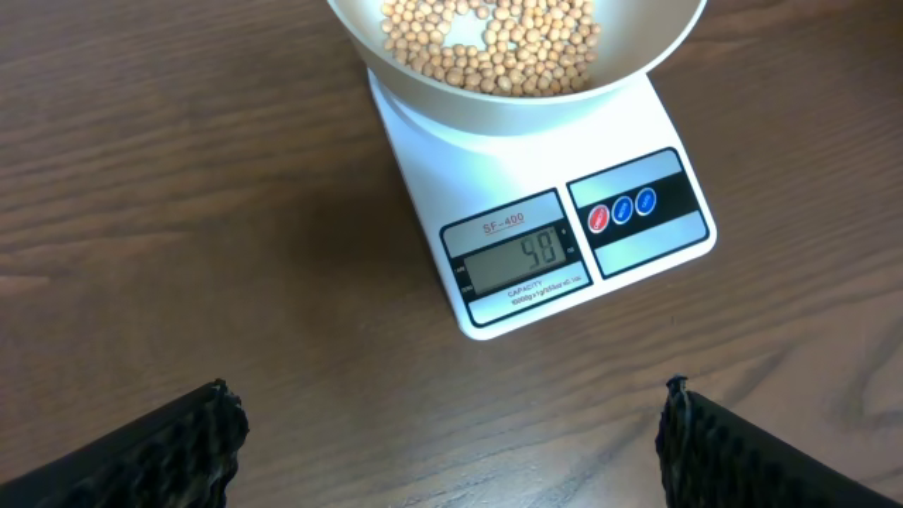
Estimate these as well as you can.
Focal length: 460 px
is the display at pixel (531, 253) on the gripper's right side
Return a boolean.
True

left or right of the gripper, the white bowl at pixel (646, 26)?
Right.

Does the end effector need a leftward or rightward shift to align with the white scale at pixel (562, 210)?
The white scale at pixel (562, 210)? right.

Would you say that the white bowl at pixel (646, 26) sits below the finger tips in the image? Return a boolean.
False.

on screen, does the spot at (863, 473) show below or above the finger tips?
In the camera image, the spot at (863, 473) is below the finger tips.

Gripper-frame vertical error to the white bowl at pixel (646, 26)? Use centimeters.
Shift 7.5 cm up.

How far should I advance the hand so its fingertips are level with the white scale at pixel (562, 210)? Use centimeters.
Close to 15.9 cm.

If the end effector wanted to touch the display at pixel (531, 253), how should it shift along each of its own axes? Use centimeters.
You'd move 4.0 cm right, 3.3 cm down and 14.5 cm forward.

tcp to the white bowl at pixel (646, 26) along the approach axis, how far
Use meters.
It's 0.172 m.

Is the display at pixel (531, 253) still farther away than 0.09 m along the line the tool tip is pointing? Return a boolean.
True

